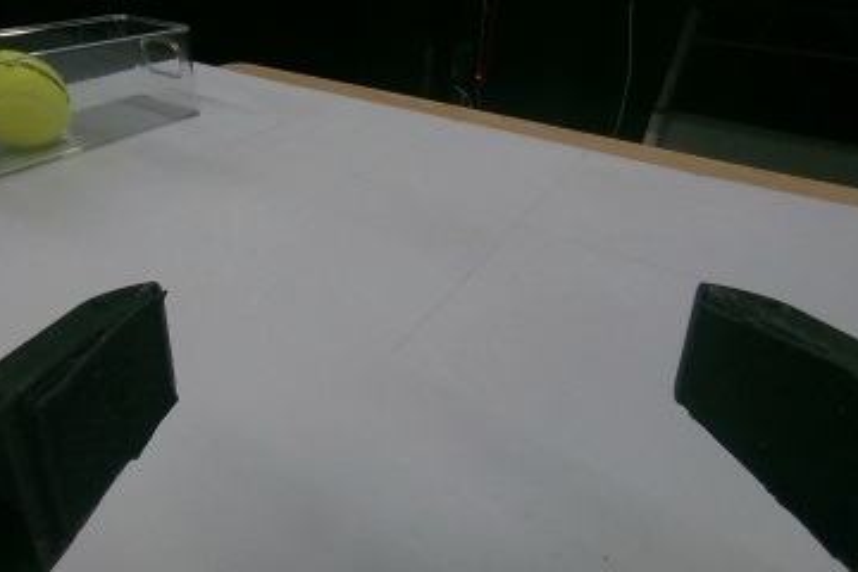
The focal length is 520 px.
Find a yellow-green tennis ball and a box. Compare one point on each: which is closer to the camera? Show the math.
Yellow-green tennis ball: pixel (15, 94), depth ≈ 34.0 cm
Box: pixel (120, 58), depth ≈ 38.9 cm
Compare the depths: 34.0 < 38.9
Answer: yellow-green tennis ball
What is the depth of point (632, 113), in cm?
147.9
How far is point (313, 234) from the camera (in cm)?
29.8
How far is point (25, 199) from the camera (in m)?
0.328
